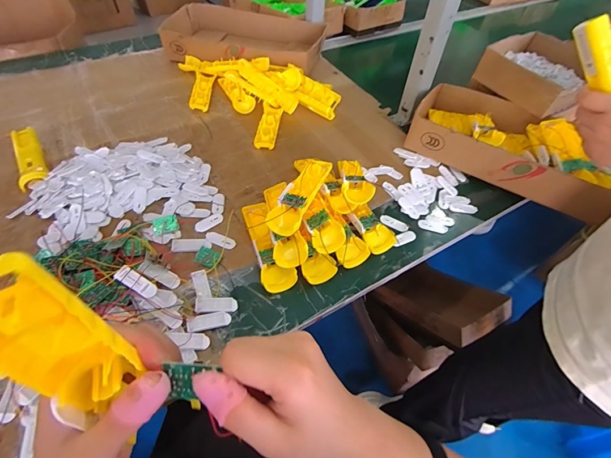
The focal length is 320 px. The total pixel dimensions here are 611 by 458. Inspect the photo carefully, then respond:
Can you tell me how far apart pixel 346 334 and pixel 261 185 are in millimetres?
795

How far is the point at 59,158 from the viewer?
63.2 centimetres

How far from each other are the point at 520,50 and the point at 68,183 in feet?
3.416

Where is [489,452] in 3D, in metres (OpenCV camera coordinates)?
(0.605, 0.735, 1.054)

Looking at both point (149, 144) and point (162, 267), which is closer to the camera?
point (162, 267)

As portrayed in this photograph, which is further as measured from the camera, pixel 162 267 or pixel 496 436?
pixel 496 436

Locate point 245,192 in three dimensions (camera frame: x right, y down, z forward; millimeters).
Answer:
(-112, -68, 600)

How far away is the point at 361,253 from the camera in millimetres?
513

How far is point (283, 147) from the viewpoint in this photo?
2.236 feet

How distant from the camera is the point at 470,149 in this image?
2.003 ft

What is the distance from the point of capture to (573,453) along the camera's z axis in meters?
1.051

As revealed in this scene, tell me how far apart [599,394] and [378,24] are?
1138mm

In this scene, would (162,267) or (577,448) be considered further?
(577,448)

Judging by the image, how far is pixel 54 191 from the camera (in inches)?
21.25

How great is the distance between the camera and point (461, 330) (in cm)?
79.4

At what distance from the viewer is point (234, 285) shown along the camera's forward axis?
0.489 metres

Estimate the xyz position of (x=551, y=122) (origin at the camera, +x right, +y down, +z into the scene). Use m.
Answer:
(0.486, -0.210, 0.635)

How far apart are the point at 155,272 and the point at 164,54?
77.5 centimetres

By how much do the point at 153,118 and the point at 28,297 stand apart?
703 millimetres

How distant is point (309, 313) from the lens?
469 mm

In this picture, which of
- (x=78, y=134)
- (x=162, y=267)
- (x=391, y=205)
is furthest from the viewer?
(x=78, y=134)

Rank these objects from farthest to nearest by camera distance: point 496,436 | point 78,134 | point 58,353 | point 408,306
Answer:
point 496,436
point 408,306
point 78,134
point 58,353

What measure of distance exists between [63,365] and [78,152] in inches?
22.04
